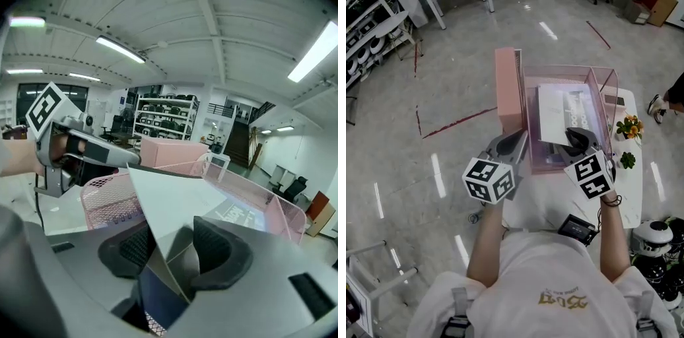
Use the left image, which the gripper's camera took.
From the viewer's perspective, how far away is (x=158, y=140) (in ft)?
0.648

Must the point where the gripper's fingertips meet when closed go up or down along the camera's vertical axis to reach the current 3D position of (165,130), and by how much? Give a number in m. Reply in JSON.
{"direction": "up", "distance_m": 1.197}

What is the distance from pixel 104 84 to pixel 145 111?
3541 mm

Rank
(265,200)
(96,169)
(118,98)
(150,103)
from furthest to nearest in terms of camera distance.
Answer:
(118,98) → (150,103) → (265,200) → (96,169)

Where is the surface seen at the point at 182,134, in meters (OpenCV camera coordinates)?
(0.360, -0.939, 2.589)

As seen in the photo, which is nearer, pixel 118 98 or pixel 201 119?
pixel 201 119

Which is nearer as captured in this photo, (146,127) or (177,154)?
(177,154)

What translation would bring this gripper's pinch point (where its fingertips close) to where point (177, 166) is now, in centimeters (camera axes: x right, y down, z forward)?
(1.9, -5.8, 11.8)

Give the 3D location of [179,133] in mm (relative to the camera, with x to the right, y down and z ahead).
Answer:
(271, -980, 2604)

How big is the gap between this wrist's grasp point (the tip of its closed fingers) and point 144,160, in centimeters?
14.1

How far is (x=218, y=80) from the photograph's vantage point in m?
2.008

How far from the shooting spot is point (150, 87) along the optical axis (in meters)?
6.435

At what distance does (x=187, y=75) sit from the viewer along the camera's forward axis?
7.677 ft

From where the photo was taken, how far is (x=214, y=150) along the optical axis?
7.439 ft

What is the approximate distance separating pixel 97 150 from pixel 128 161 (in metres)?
0.049

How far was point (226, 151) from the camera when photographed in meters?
4.892

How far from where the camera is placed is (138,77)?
308.9 cm

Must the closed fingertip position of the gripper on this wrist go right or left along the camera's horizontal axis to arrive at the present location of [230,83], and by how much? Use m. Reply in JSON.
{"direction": "right", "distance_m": 1.609}

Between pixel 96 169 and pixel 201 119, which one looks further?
pixel 201 119

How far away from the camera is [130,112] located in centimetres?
542.2

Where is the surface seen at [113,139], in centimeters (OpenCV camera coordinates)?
(-205.9, -108.0, 340.8)

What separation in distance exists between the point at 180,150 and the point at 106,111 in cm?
624.0

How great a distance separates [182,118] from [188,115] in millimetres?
299

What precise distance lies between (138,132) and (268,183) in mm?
5296

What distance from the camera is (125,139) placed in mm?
2957

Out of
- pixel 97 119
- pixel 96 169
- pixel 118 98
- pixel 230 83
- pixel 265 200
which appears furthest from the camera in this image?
pixel 118 98

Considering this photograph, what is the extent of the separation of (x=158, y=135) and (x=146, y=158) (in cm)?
311.8
